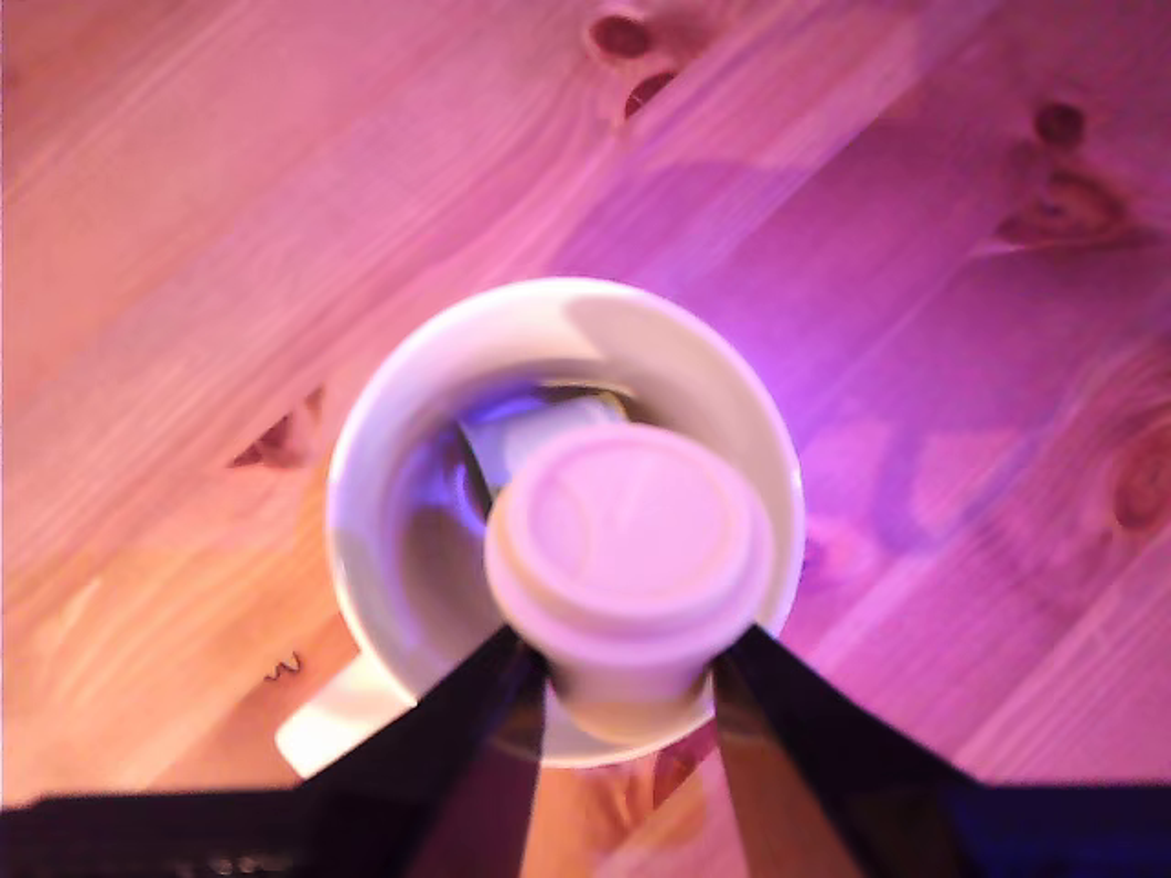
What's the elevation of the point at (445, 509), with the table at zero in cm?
2.1
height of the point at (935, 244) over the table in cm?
0.0
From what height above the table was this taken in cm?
21.7
